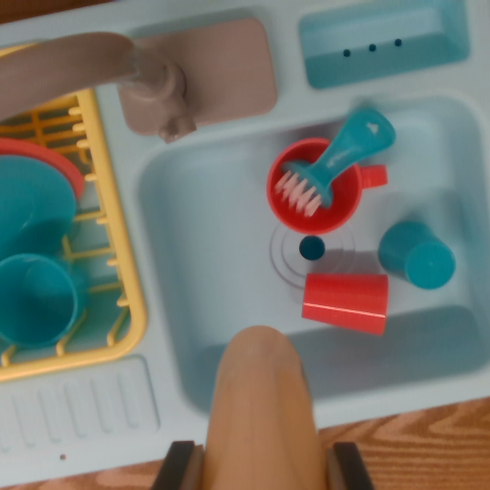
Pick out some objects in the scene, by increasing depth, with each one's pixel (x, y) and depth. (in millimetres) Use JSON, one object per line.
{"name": "teal cup", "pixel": [409, 250], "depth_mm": 379}
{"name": "red cup", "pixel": [347, 189], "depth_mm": 393}
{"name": "red cup", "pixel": [358, 302], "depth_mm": 399}

